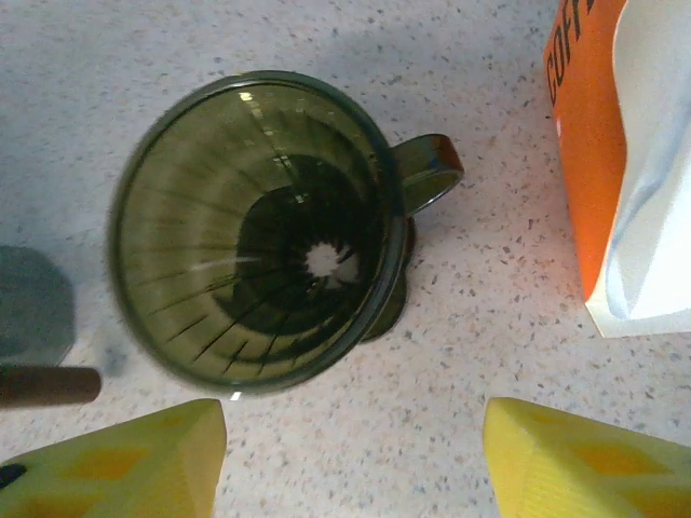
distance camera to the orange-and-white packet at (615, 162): 11.6 cm
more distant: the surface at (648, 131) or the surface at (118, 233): the surface at (118, 233)
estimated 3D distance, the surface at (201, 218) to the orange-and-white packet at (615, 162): 14.4 cm
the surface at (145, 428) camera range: 7.5 cm
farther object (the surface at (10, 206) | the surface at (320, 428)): the surface at (10, 206)
